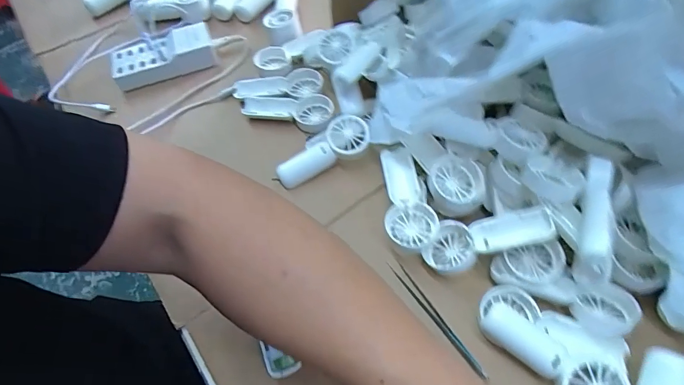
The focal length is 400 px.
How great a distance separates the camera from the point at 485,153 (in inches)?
14.97

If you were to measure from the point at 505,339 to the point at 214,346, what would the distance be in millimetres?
251

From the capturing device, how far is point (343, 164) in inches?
17.35

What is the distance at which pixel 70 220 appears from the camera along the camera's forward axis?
23.1cm

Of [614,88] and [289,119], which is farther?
[289,119]

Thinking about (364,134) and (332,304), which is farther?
(364,134)

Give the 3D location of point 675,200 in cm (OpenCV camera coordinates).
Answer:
(24.0, 0.6, 28.7)

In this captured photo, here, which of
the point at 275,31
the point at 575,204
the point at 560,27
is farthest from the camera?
the point at 275,31

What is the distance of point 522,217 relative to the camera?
0.342m

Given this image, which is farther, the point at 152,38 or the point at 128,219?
the point at 152,38

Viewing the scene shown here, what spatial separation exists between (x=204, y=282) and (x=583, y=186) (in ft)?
0.990

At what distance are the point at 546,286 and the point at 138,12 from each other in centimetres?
68.3

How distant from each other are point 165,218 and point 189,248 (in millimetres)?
22

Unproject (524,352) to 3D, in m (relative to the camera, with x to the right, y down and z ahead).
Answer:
(0.141, 0.124, 0.309)

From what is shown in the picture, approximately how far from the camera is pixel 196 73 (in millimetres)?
557

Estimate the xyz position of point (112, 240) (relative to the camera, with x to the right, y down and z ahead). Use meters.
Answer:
(-0.130, 0.027, 0.226)

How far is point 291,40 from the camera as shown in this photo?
1.814ft

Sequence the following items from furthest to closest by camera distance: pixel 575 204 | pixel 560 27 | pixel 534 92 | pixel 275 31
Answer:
1. pixel 275 31
2. pixel 534 92
3. pixel 575 204
4. pixel 560 27

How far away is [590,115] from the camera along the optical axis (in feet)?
1.012

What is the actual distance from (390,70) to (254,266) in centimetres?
30.2

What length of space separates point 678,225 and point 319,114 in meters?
0.358

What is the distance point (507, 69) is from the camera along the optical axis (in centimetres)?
33.6

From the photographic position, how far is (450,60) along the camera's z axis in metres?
0.367
